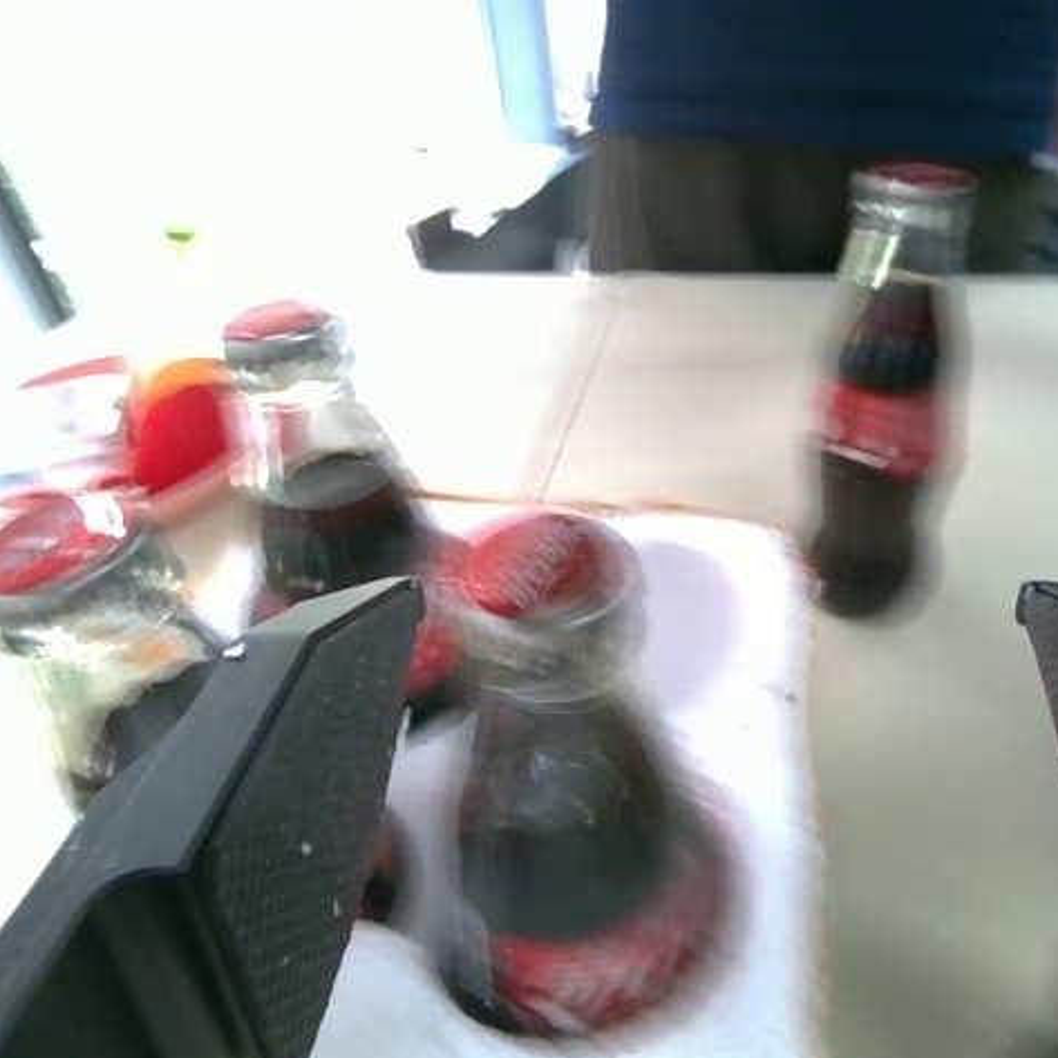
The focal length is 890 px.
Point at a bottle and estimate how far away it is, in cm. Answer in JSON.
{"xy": [882, 412], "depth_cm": 32.5}
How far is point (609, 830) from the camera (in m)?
0.17
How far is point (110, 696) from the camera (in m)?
0.17
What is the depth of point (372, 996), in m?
0.17
